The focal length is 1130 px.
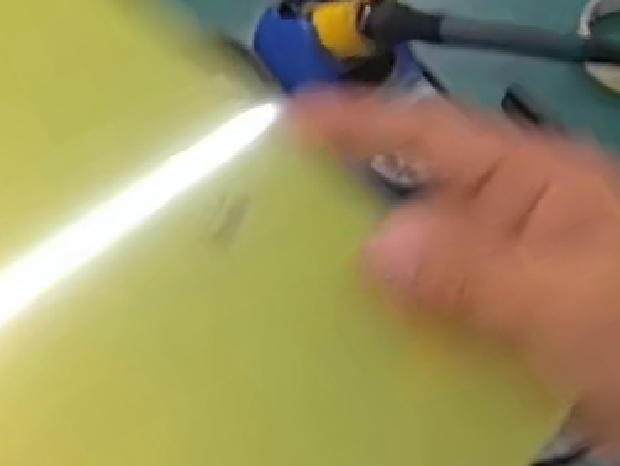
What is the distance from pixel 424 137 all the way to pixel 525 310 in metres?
0.057

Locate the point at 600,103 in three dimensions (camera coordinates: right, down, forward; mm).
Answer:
(166, -74, 667)

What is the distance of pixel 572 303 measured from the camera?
322mm

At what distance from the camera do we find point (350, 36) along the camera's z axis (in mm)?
617

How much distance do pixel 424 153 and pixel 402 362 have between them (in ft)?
0.197

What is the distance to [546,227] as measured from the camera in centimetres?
31.9

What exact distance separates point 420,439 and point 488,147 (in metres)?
0.085

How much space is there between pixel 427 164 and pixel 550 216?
37 millimetres

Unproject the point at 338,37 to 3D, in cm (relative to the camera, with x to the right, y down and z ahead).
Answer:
(1.5, -10.6, 62.2)

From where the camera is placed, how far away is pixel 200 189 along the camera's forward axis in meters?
0.331

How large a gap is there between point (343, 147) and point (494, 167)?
45 mm

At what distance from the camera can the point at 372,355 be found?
1.064 ft

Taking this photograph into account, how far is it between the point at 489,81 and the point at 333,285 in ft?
1.344

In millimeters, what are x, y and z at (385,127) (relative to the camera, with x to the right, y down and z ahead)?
(22, -31, 338)

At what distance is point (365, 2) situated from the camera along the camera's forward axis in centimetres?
62.0

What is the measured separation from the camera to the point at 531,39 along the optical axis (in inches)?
21.82

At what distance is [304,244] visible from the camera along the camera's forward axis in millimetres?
323

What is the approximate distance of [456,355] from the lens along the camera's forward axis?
1.049 feet
